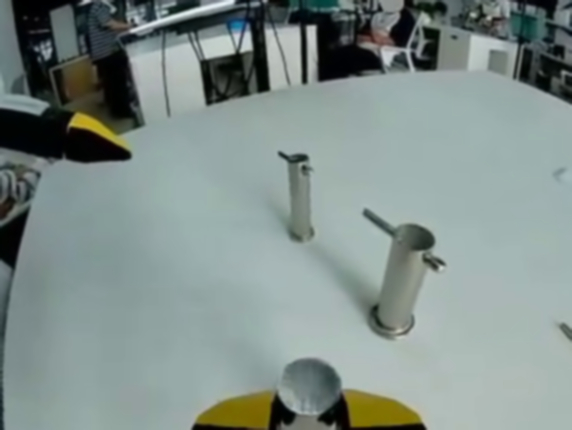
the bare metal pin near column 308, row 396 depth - 9 cm
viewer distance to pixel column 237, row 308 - 19 cm
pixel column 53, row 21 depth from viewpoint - 317 cm
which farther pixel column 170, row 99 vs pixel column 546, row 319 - Pixel column 170, row 99
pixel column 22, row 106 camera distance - 16 cm
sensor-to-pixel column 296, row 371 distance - 10 cm
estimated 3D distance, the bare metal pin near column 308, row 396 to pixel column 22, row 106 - 23 cm
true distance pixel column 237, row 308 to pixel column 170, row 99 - 197 cm
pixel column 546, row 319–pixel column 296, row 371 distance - 18 cm
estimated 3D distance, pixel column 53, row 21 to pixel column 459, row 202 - 521 cm
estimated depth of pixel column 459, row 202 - 27 cm
